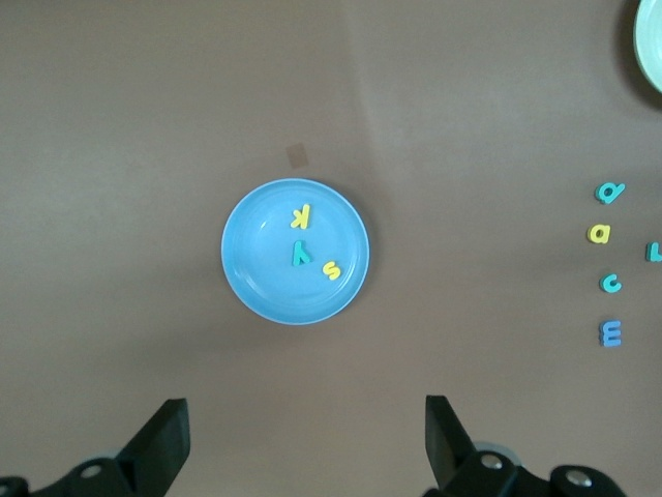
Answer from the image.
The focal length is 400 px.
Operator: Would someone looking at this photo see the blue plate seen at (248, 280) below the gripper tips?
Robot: no
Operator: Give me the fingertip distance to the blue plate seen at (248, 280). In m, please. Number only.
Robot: 0.409
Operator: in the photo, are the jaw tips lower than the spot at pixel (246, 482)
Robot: no
